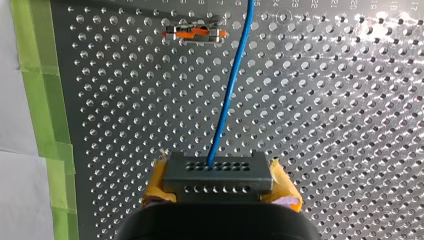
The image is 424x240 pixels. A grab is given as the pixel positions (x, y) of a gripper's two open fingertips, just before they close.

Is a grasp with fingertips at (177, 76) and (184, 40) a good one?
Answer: No

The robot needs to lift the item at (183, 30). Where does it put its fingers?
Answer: [[200, 55], [205, 8]]

